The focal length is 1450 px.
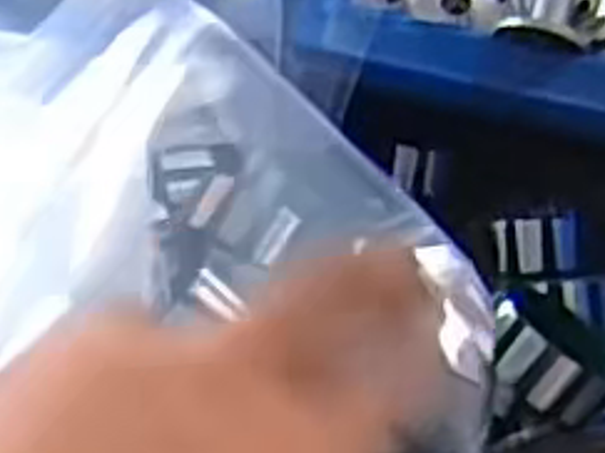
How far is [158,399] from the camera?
0.854 ft

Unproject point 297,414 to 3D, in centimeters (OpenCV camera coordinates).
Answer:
(-0.1, 3.6, 27.8)

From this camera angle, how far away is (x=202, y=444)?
0.26 m

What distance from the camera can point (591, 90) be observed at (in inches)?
26.38

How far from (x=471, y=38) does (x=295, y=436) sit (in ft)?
1.50

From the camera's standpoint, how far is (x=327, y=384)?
287 millimetres

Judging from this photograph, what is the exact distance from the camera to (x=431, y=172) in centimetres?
78.0

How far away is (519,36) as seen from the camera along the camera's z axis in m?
0.70

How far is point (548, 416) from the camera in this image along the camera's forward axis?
61.7 centimetres

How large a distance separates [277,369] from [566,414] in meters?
0.36

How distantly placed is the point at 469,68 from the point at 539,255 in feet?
0.31

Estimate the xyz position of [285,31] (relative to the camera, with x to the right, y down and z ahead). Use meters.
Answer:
(-0.009, -0.097, 0.715)

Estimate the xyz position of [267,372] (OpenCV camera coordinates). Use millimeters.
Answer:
(-7, 28, 276)

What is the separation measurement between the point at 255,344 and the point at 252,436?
19 millimetres

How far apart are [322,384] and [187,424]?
0.118ft

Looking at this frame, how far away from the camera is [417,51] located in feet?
2.30

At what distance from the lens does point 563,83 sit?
2.217ft
